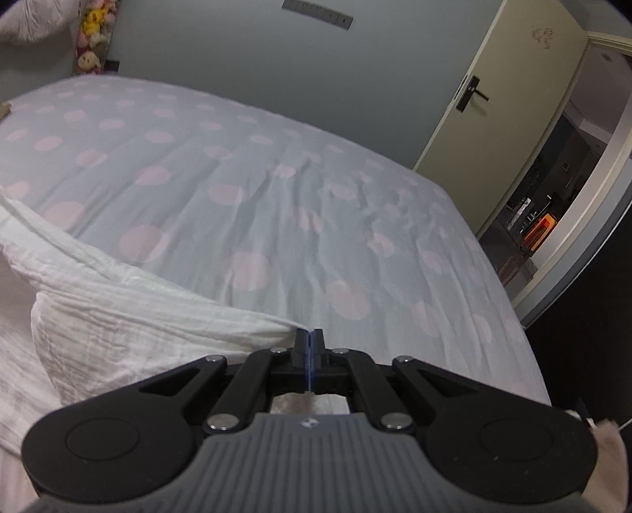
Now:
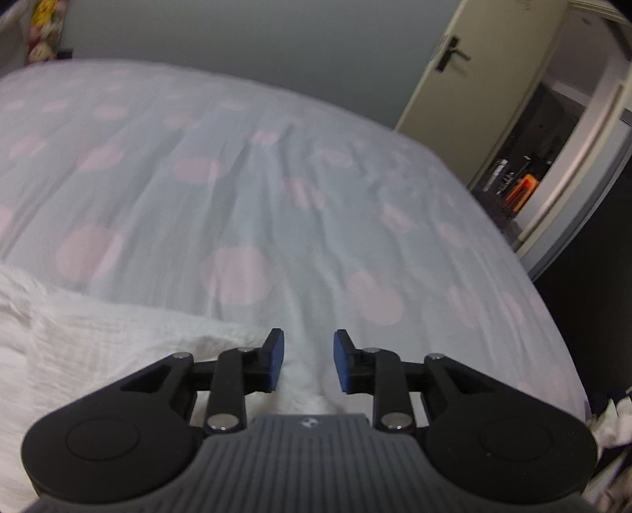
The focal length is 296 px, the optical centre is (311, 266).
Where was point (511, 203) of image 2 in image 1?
[530, 241]
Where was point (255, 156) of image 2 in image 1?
[274, 187]
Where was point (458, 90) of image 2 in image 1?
[476, 130]
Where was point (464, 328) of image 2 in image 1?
[423, 334]
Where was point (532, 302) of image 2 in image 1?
[507, 327]
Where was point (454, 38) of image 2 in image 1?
[475, 78]
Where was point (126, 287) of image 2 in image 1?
[170, 268]
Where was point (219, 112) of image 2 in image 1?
[249, 146]
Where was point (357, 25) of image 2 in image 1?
[384, 63]
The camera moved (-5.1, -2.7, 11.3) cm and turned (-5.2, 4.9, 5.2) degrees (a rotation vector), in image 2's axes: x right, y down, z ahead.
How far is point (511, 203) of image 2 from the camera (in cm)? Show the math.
In image 1: (530, 241)
Lens distortion: too large to triangulate
Estimated depth ~ 265.5 cm
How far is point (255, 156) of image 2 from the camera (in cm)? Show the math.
In image 1: (274, 187)
Lens distortion: too large to triangulate
Estimated depth ~ 43.1 cm
